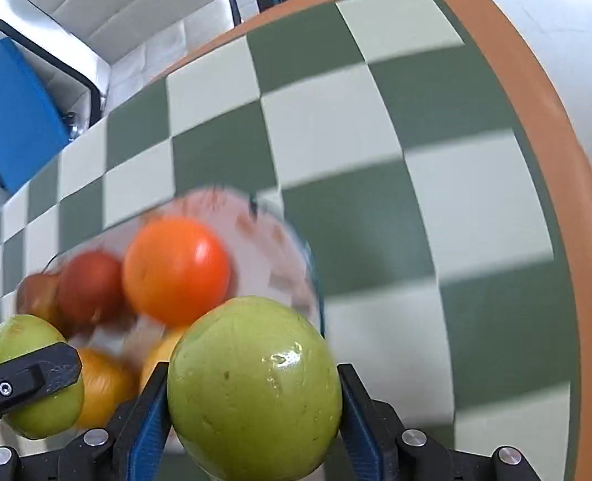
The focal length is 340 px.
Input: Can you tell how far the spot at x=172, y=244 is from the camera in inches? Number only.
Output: 6.8
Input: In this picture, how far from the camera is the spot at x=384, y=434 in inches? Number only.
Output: 3.0
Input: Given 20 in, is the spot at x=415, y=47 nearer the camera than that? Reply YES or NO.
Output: YES.
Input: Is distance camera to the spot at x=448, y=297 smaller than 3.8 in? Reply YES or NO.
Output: NO.
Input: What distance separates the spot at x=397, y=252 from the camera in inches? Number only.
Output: 7.3
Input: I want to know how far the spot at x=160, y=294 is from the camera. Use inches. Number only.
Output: 6.5
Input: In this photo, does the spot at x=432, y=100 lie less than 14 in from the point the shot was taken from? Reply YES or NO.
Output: YES.
